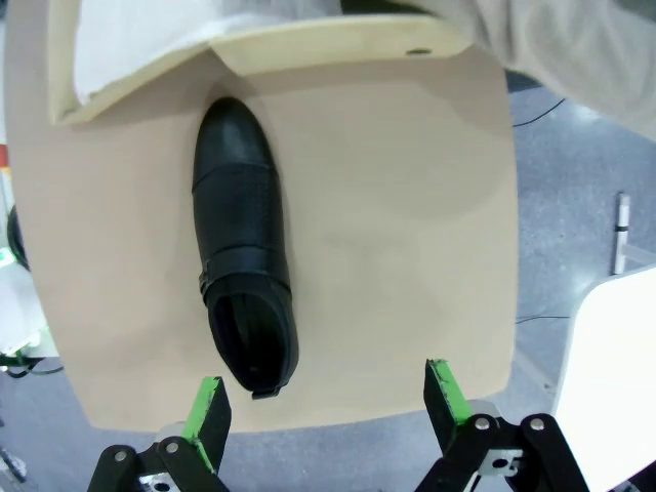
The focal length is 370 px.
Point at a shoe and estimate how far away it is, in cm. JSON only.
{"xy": [244, 241], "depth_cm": 29.2}
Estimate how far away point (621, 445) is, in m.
0.518
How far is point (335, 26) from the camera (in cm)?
21.9
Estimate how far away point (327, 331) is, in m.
0.401
